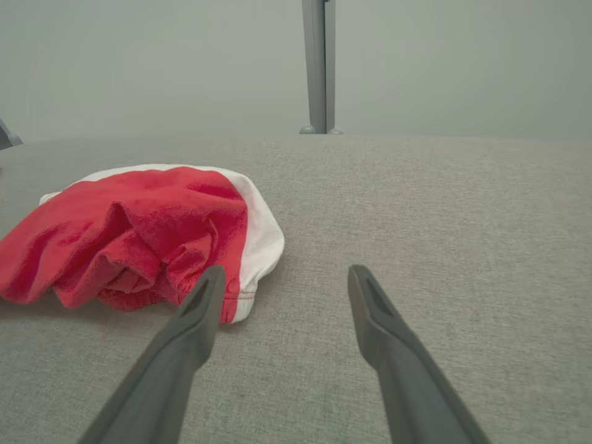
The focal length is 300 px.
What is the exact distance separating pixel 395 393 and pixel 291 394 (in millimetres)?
101

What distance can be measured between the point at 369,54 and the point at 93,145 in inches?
19.82

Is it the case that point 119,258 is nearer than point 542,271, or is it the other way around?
point 119,258

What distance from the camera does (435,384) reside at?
6.2cm

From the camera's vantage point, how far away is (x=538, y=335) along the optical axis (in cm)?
16.4

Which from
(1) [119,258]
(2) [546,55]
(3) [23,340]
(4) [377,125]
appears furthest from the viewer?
(4) [377,125]

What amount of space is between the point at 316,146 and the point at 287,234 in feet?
0.562

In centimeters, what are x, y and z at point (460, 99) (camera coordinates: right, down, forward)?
(30.9, -23.0, 60.2)

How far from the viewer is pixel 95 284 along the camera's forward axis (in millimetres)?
151

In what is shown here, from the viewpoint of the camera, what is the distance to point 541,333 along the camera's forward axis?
0.165 m

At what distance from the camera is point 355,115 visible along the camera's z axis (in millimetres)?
673

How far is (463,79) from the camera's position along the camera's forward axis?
580mm

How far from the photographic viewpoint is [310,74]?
65.5 cm

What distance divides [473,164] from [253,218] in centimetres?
23.8

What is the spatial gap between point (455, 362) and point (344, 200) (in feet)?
0.491

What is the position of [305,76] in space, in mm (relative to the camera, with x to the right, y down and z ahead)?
(18, -302, 660)

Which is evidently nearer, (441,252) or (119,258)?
(119,258)

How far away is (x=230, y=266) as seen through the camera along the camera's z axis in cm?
17.4

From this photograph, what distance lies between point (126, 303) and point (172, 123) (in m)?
0.717

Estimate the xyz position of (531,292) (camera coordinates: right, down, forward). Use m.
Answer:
(0.143, 0.043, 0.185)

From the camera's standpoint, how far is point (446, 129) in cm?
64.4

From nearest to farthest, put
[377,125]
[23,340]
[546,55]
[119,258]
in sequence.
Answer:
[119,258] → [23,340] → [546,55] → [377,125]

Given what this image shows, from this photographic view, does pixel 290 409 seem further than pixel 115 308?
No
